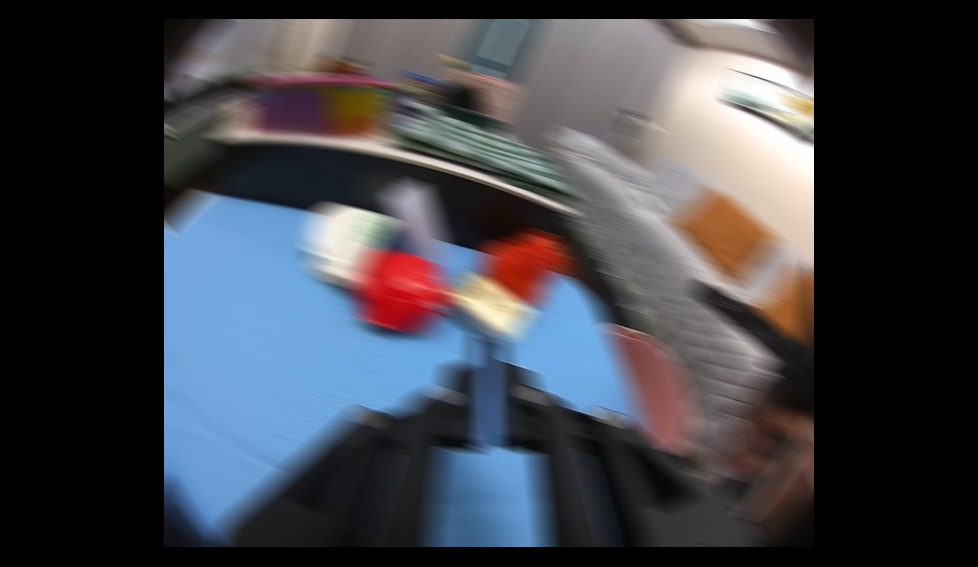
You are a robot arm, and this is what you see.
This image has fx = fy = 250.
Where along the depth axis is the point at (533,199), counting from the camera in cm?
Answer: 29.7
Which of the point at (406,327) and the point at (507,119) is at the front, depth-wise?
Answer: point at (406,327)
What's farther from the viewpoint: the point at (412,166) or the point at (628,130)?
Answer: point at (628,130)
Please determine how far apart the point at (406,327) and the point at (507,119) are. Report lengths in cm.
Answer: 208.7
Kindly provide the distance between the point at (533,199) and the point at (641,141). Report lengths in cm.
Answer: 237.1
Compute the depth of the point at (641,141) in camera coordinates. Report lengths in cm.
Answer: 176.5
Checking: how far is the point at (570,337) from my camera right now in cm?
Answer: 28.7
